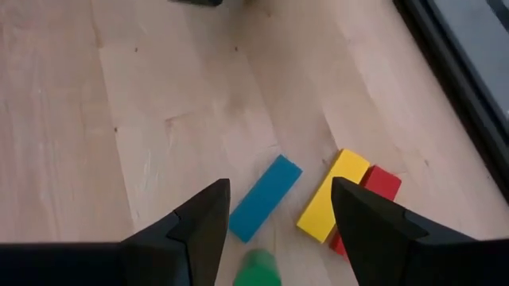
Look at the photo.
The approach-axis offset between the TCP and the yellow block @ (316,221) is 67 mm.
Measured against the claw, the yellow block @ (316,221) lies right.
From the fingertips, the distance to the small blue block @ (258,203) comes to 97 mm.
The distance between the camera and the green cylinder @ (258,273) comes out to 147 mm.
The side-to-side move that centers the gripper on the green cylinder @ (258,273) is 9 mm to the left.
